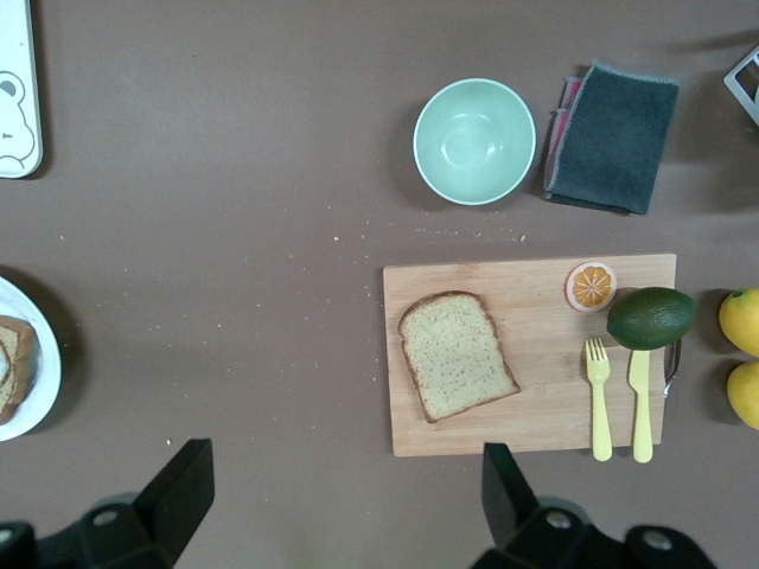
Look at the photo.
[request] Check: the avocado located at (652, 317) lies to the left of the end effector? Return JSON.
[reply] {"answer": false}
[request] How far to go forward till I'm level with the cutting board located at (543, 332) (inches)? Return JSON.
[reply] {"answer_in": 14.1}
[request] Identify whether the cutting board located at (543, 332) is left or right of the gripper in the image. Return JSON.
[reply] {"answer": "right"}
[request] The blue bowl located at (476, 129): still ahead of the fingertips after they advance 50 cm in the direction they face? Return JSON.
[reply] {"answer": false}
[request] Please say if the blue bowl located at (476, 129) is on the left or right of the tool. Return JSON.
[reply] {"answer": "right"}
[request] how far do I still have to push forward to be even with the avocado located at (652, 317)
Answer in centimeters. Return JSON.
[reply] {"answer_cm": 29.5}
